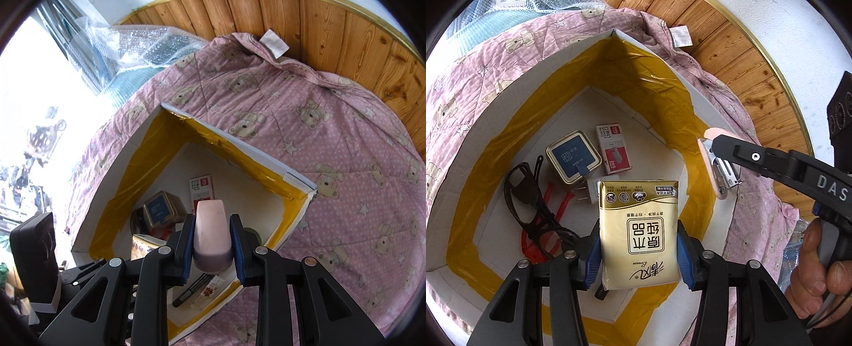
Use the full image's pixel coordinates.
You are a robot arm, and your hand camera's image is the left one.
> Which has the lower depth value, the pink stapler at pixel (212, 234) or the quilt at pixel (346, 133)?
It's the pink stapler.
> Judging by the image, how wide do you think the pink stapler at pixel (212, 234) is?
roughly 2.2 centimeters
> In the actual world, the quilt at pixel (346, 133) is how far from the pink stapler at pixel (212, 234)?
The distance is about 30.2 centimeters.
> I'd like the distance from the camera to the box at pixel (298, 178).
Somewhere near 13.2 centimeters.
